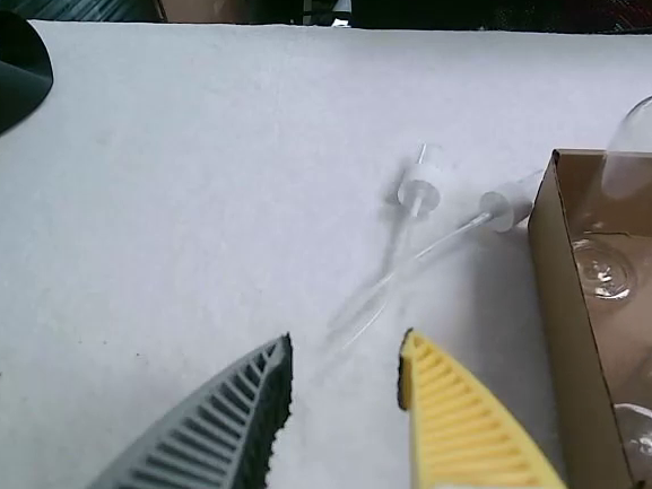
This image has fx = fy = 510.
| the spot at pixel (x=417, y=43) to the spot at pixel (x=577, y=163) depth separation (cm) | 13 |
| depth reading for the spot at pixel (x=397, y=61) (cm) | 35 |
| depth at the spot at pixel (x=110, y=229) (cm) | 26 |
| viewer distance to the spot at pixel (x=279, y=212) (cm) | 27 |
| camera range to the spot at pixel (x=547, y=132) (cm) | 31 |
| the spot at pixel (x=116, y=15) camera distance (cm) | 62 |
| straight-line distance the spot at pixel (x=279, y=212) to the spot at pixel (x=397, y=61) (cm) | 15 |
